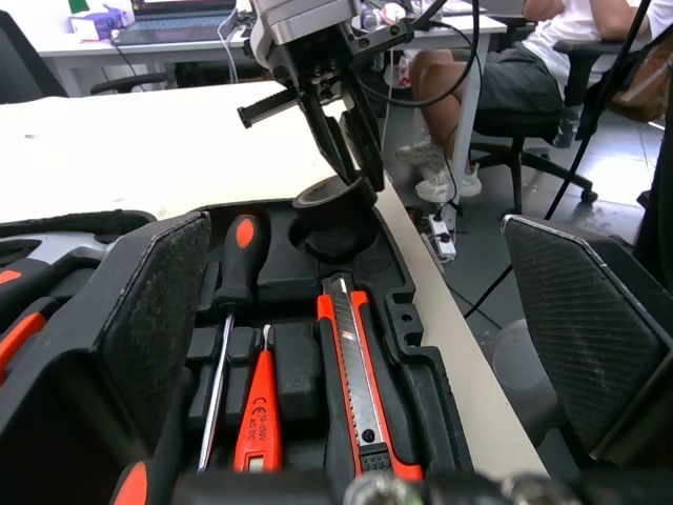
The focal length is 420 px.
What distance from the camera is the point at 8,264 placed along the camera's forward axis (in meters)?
0.257

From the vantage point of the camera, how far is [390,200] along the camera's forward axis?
15.39 inches

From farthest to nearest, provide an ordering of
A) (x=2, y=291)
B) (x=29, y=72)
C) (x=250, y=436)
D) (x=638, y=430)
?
(x=29, y=72) > (x=2, y=291) > (x=250, y=436) > (x=638, y=430)

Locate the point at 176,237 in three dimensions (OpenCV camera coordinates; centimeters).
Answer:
(-3.0, -0.3, 7.8)

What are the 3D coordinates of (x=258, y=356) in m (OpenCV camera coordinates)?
(-0.040, 0.053, 0.208)

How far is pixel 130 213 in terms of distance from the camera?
28.9 cm

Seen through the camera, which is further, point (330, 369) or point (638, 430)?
point (330, 369)

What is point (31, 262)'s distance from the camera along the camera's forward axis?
0.852 feet

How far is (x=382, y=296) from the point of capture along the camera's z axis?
0.771 ft

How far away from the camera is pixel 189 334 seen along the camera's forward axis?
85 millimetres

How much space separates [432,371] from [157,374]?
14.4 cm

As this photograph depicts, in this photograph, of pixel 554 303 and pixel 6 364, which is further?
pixel 6 364

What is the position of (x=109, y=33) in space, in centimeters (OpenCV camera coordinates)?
(-73.3, -70.2, 131.5)

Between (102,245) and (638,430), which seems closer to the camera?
(638,430)

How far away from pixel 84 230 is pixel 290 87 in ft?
0.582

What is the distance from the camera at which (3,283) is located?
0.784 ft

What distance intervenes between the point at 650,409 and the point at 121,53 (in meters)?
1.433

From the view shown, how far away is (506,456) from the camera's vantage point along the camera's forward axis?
0.621 ft

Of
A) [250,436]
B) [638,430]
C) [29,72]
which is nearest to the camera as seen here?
[638,430]

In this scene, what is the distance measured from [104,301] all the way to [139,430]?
0.072 feet

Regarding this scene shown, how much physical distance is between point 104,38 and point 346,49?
1387mm

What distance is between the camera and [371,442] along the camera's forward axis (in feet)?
0.535

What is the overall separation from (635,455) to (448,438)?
109 mm
